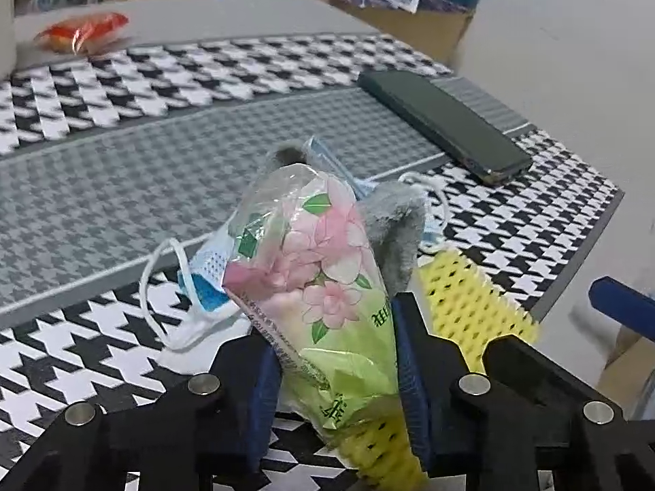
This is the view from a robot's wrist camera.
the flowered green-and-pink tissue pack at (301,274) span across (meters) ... 0.03
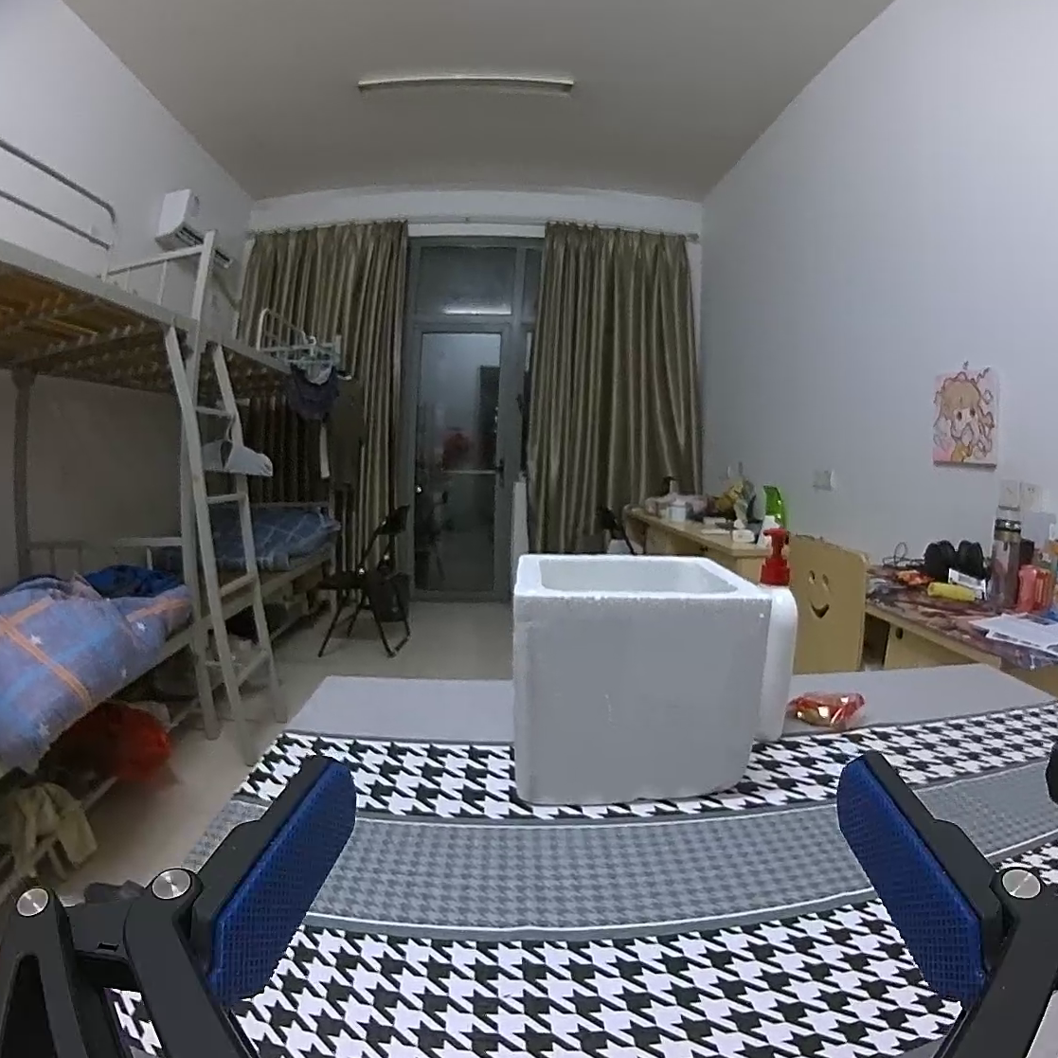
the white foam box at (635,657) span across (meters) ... 0.18
